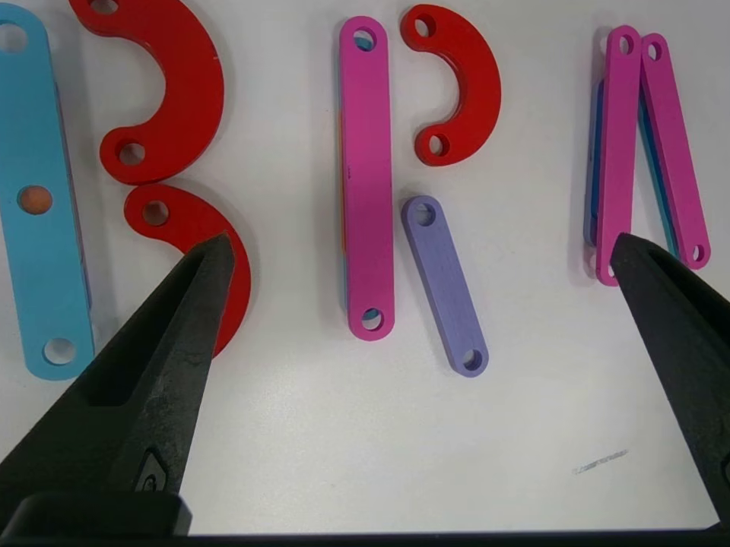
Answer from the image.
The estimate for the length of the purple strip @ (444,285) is nine centimetres.
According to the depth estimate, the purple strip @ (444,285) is twenty-two centimetres from the camera.
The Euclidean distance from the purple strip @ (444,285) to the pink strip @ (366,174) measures six centimetres.
